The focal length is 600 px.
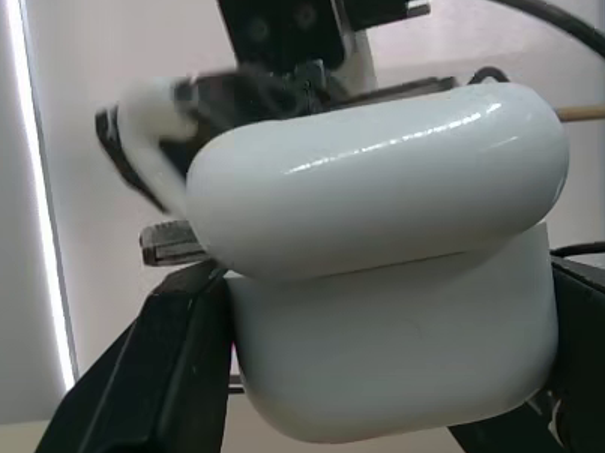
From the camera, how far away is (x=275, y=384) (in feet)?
0.29

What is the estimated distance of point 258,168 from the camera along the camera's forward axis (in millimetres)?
74

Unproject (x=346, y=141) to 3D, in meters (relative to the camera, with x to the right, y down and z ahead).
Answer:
(0.006, -0.011, 0.075)

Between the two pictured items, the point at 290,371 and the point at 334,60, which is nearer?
the point at 290,371

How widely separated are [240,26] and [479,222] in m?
0.17

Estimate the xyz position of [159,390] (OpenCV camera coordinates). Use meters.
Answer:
(-0.015, 0.018, 0.064)

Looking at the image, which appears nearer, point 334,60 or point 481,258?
point 481,258

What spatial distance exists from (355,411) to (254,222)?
0.03 meters

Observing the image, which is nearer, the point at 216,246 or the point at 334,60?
the point at 216,246

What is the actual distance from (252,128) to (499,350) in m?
0.05

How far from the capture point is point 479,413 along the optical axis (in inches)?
3.37

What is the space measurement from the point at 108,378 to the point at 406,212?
0.131ft

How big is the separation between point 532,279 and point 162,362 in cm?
5.1

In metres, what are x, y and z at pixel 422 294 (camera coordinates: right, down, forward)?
(0.017, 0.010, 0.084)

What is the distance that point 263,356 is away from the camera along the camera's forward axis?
3.45 inches

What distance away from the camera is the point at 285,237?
0.07 meters

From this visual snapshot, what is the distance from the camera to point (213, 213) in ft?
0.25

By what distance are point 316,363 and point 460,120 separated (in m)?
0.04

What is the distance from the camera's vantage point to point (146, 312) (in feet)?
0.26

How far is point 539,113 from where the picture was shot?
7.4cm

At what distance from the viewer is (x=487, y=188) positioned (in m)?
0.07
